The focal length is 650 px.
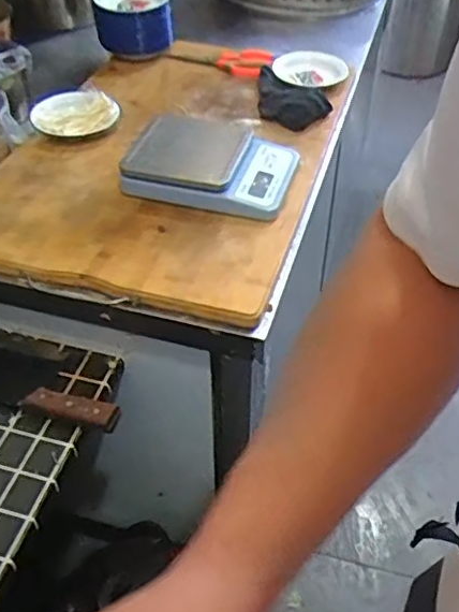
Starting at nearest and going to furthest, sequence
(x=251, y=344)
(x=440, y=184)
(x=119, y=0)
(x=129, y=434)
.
(x=440, y=184)
(x=251, y=344)
(x=129, y=434)
(x=119, y=0)

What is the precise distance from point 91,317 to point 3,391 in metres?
0.15

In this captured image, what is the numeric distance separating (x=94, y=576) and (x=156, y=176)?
0.54 meters

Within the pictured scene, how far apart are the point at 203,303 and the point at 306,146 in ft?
1.32

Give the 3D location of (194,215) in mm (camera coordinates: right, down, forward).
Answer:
(-47, -123, 891)

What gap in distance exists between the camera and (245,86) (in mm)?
1183

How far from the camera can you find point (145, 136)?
948 mm

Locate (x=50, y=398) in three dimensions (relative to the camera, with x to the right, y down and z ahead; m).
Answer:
(-0.213, 0.111, 0.786)

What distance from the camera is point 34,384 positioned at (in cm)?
84.3

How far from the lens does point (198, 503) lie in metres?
1.12

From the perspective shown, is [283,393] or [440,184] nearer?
[440,184]

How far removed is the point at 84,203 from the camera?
2.971 ft

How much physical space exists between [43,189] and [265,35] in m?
0.73

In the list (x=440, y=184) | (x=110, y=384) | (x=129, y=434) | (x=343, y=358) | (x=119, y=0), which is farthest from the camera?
(x=119, y=0)

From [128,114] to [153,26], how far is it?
0.27m

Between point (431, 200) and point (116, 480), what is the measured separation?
0.89 meters

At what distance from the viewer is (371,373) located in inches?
15.19

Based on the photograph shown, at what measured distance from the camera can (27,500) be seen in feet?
2.38

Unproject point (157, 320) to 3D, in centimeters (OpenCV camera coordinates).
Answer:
(-8.6, 1.7, 77.8)

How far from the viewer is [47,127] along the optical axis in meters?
1.00

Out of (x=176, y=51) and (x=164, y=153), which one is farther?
(x=176, y=51)

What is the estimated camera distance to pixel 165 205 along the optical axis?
2.945 feet

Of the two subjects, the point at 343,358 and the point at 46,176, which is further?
the point at 46,176
